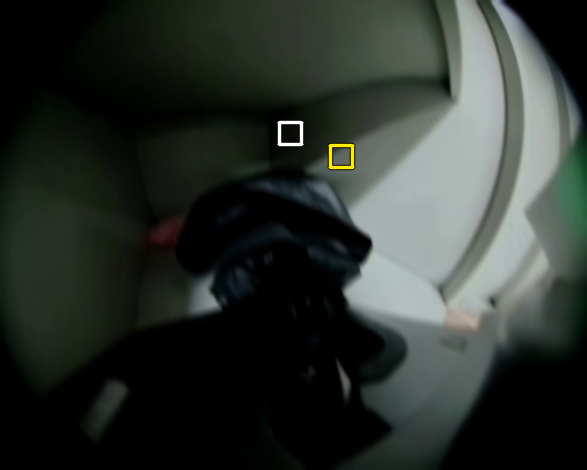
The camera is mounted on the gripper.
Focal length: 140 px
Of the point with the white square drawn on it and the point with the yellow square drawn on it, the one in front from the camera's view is the point with the yellow square drawn on it.
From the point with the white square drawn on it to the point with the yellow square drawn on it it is 5.5 inches.
